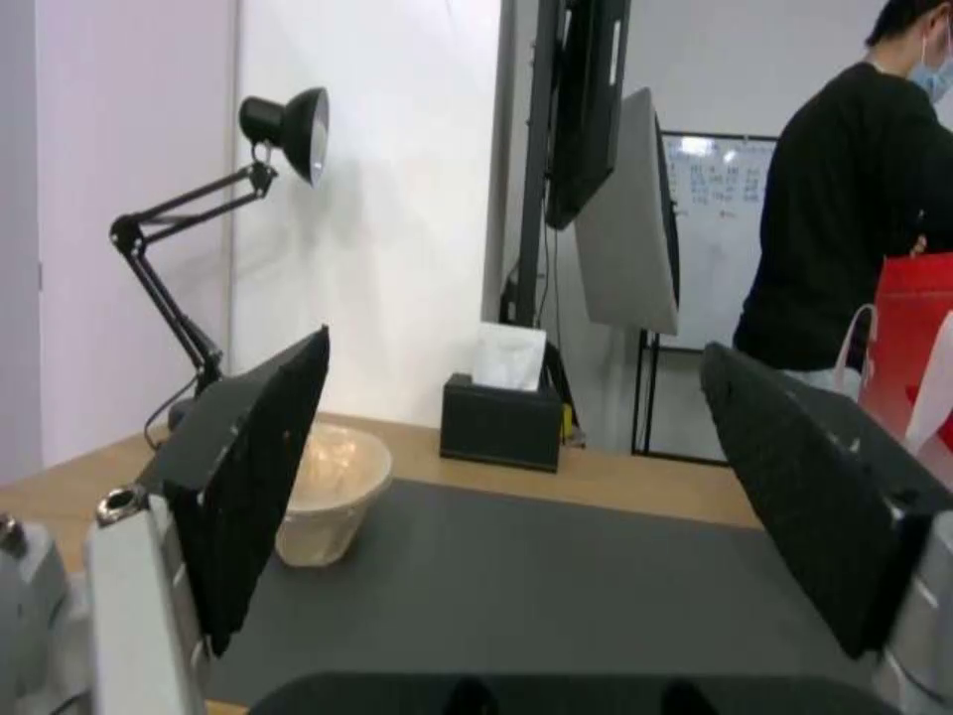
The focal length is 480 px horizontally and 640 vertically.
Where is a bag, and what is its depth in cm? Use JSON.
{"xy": [908, 368], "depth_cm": 44.6}
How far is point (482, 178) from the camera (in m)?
0.94
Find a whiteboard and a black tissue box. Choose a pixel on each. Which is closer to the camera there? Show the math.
Whiteboard: pixel (716, 172), depth ≈ 260.8 cm
Black tissue box: pixel (491, 425), depth ≈ 79.4 cm
Comparison: 79.4 < 260.8
Closer: black tissue box
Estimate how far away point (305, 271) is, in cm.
98.3
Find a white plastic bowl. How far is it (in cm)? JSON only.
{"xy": [345, 463], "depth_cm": 59.0}
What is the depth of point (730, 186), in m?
2.61
